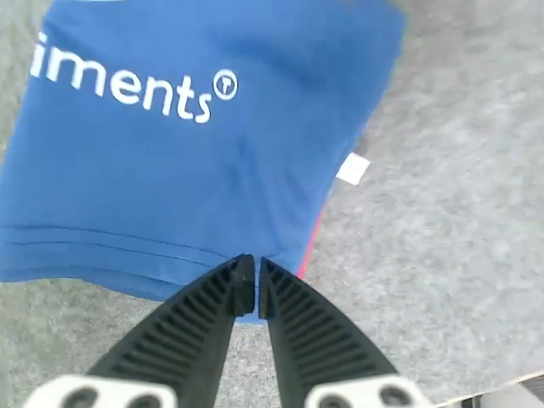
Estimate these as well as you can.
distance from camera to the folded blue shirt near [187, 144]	0.180 m.
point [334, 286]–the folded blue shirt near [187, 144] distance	0.133 m.
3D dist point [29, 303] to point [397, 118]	0.238 m.
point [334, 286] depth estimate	0.250 m.
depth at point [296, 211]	0.193 m.
